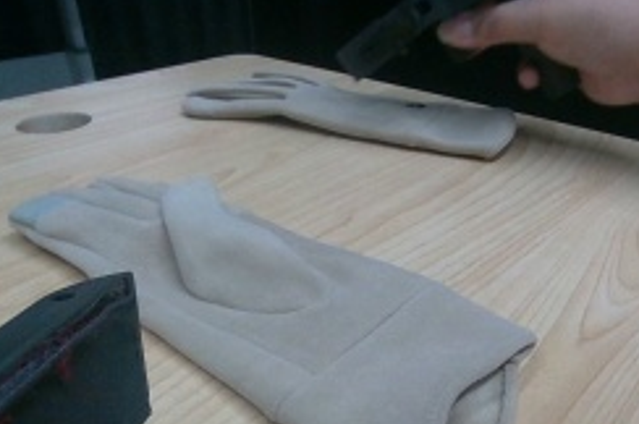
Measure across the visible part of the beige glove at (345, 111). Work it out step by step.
True size ≈ 23.8 cm
Edges: (196, 90), (513, 135)
Apparent size = √((513 - 196)² + (135 - 90)²) = 320 px
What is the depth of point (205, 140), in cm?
38.4
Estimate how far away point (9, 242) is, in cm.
26.4
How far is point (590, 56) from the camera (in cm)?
32.6
